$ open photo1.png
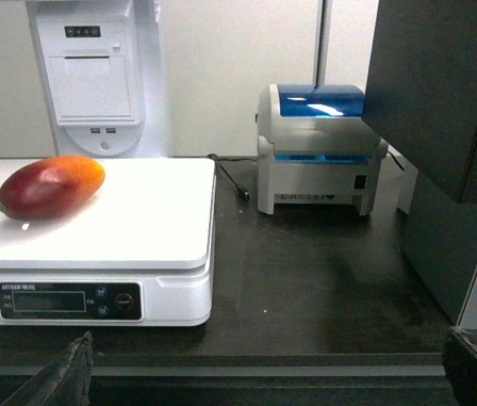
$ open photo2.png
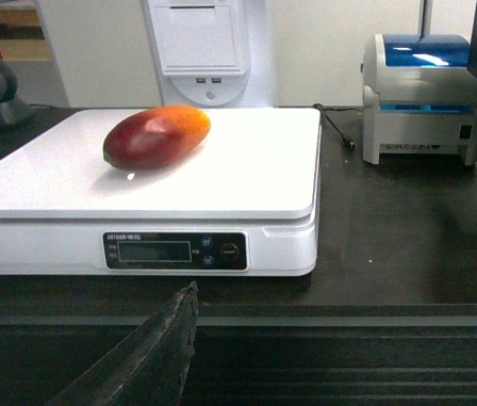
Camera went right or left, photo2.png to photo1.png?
right
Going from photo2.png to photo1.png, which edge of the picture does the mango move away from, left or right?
right
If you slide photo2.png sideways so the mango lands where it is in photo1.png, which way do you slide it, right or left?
left
